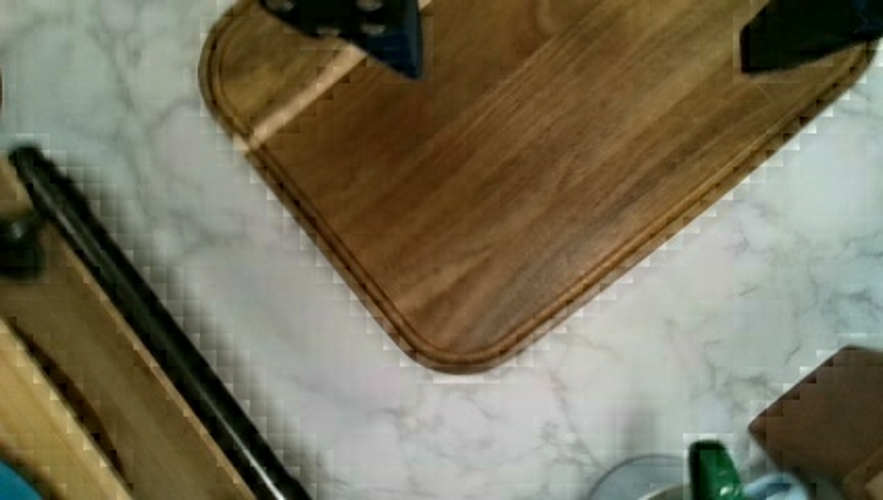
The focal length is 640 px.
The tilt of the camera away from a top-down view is 6°.
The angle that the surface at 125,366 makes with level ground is 89°.
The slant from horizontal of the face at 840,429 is 77°.
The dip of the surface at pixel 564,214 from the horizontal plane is 1°.
